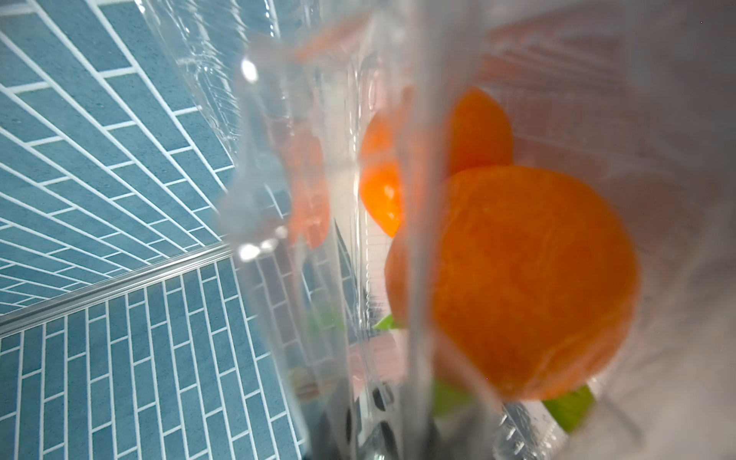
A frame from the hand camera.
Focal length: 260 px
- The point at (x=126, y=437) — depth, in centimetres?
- 52.8 cm
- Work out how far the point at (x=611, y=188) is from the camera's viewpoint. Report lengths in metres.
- 0.084 m
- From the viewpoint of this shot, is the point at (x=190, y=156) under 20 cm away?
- No
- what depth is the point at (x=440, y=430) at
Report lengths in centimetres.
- 6.8 cm
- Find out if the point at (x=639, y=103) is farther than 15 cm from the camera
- No
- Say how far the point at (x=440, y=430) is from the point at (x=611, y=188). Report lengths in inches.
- 3.5 in
